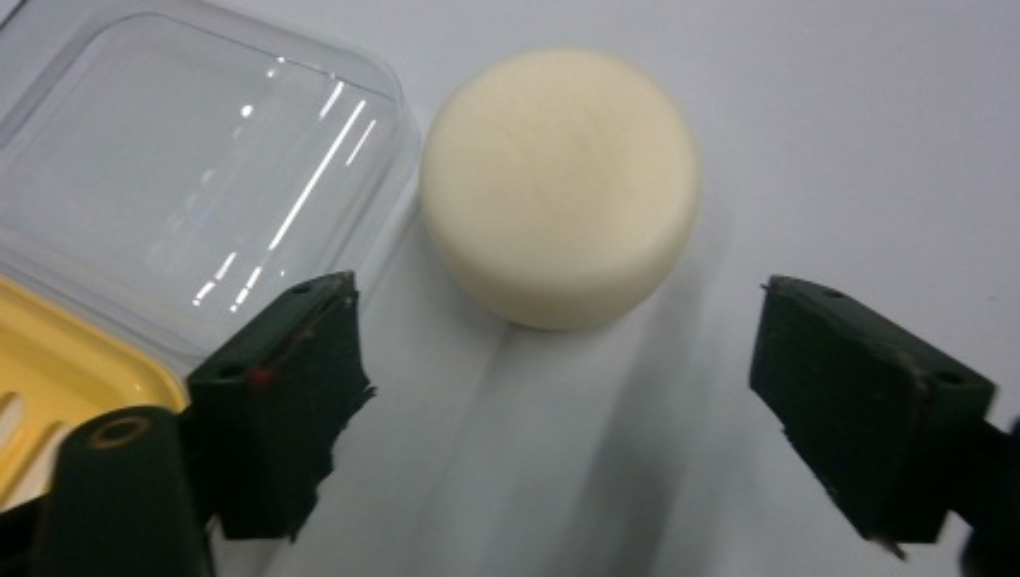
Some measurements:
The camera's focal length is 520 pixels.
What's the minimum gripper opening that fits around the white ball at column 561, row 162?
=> Probably around 5.9 cm.
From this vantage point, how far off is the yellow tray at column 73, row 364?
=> Approximately 11.0 cm.
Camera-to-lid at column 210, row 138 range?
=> The depth is 16.8 cm.
